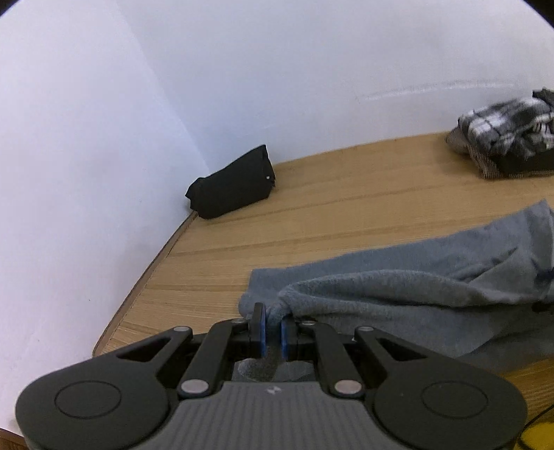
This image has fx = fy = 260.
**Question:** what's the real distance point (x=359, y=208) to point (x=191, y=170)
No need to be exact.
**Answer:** about 0.66 m

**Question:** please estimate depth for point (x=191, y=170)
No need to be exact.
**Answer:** about 0.96 m

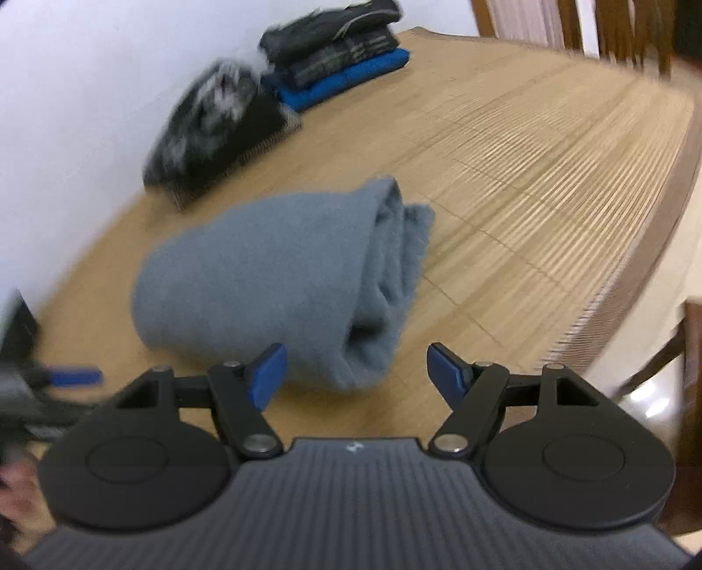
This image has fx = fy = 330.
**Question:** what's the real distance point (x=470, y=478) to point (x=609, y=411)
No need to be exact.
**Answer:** about 0.04 m

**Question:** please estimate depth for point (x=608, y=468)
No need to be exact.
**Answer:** about 0.04 m

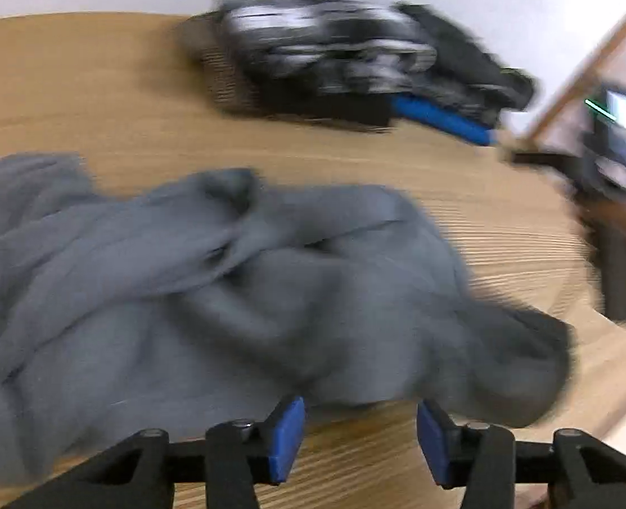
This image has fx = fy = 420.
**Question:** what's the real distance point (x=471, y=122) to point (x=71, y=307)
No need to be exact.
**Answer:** about 0.62 m

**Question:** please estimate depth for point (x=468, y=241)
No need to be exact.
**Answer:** about 0.46 m

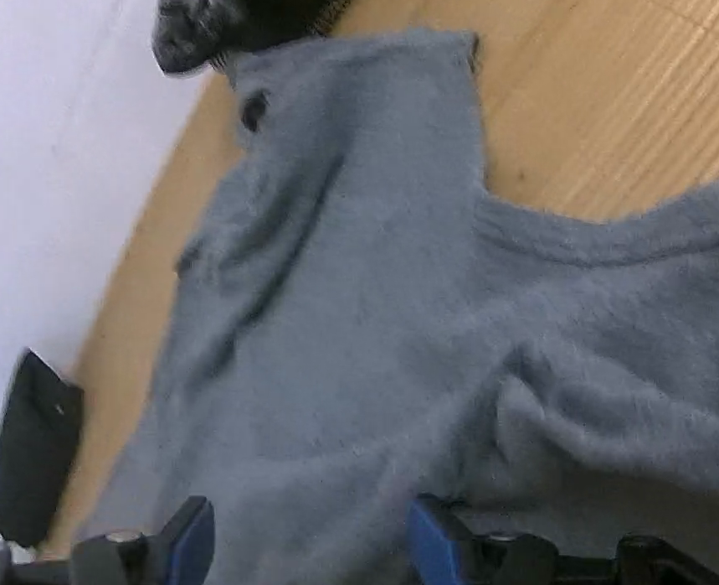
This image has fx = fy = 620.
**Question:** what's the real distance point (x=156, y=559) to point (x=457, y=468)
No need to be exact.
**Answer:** about 0.11 m

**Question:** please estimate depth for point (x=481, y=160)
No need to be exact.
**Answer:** about 0.26 m

